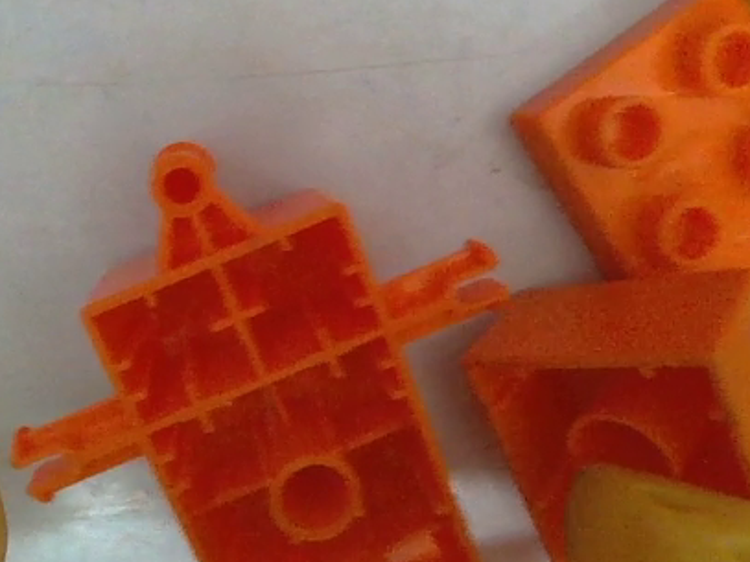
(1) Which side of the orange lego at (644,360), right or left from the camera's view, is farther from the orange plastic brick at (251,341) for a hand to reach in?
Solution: right
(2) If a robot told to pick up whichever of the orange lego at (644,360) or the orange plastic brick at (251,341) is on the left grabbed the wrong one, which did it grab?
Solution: the orange lego
